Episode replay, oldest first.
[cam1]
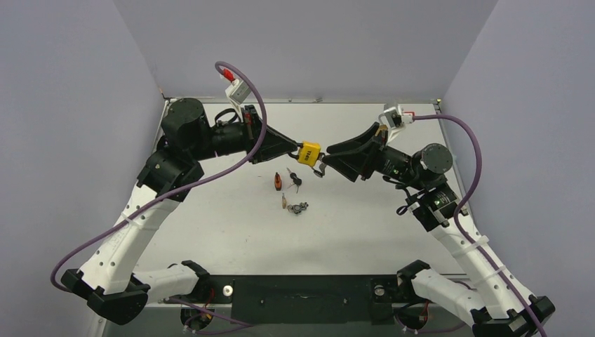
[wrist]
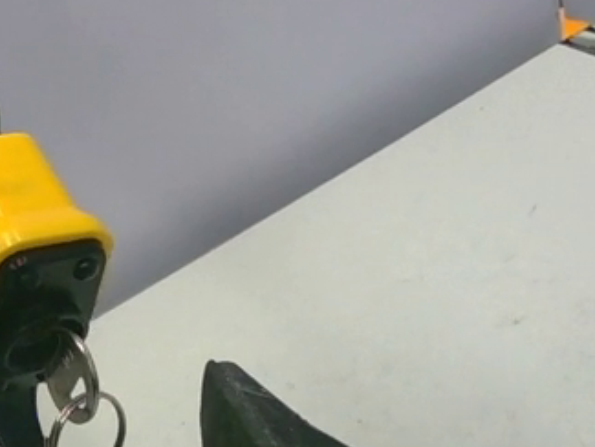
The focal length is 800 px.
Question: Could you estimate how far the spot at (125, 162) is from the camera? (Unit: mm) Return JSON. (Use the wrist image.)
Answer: {"answer_mm": 821}

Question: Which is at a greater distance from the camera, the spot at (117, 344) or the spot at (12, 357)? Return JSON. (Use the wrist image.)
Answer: {"answer": "spot at (117, 344)"}

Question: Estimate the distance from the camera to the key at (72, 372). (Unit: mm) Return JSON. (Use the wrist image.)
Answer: {"answer_mm": 166}

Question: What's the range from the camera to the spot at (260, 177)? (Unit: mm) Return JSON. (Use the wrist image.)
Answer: {"answer_mm": 909}

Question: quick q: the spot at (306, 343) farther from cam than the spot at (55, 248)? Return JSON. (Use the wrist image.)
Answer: {"answer": true}

